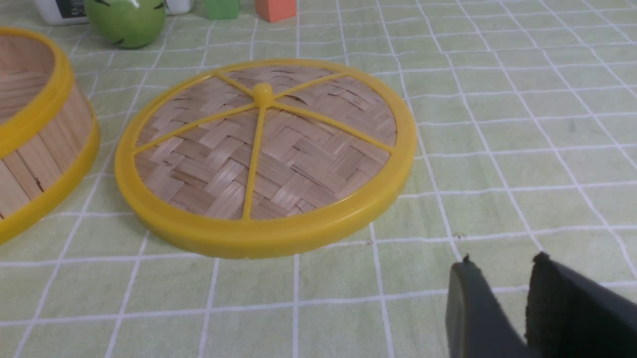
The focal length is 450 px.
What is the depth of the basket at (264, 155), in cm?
31.7
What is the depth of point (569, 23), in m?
0.494
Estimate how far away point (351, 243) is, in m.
0.281
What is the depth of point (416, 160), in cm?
33.6
